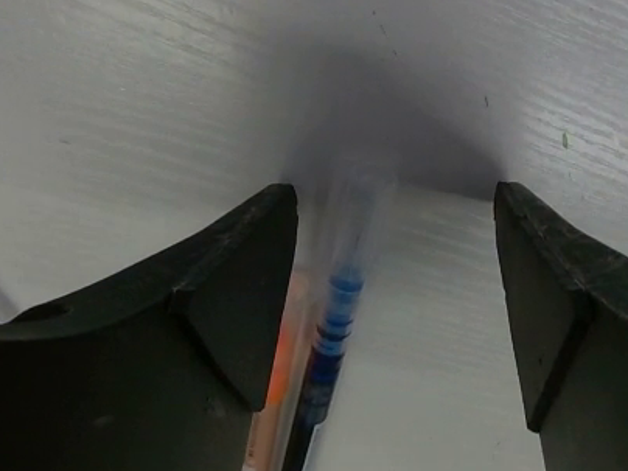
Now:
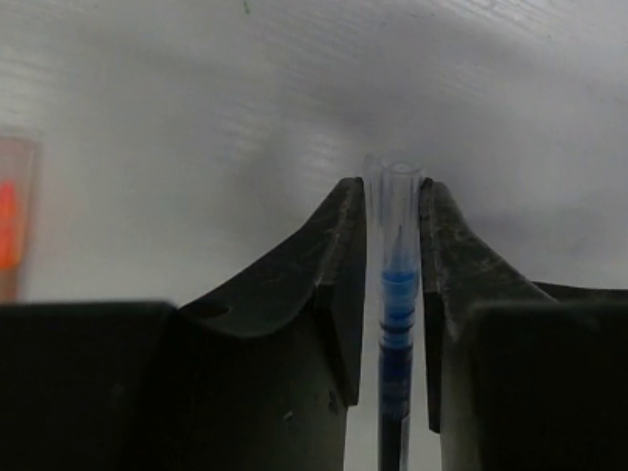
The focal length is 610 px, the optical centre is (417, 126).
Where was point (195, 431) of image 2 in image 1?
on the gripper
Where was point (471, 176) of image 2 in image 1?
out of view
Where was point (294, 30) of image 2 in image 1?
[620, 164]
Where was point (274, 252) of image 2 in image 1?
on the gripper
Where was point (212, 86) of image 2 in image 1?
hidden
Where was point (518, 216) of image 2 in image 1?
out of view
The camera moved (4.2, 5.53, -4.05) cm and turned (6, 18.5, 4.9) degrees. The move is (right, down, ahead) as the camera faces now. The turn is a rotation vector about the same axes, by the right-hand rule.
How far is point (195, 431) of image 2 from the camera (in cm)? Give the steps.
Same point in image 1: it moves with the camera, so can't triangulate
Depth by eye: about 4.3 cm
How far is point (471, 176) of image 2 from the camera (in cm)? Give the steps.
Same point in image 1: out of view, so can't triangulate
Depth by eye: about 24.5 cm
